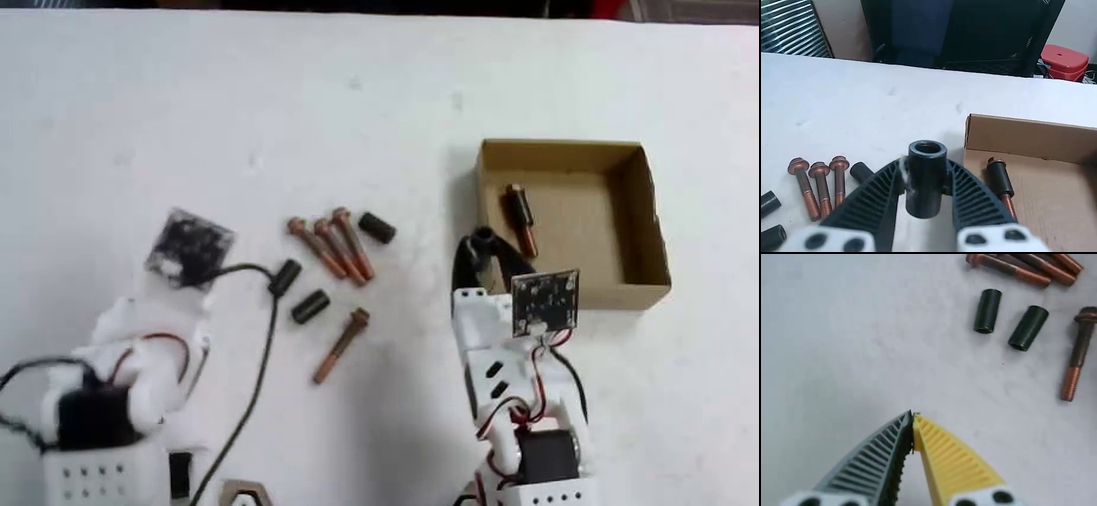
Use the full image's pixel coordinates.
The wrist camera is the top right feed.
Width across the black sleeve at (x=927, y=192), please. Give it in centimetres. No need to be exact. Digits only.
2

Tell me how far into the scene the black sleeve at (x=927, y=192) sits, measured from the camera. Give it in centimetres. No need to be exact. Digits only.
12

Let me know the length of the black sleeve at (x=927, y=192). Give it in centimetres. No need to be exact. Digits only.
4

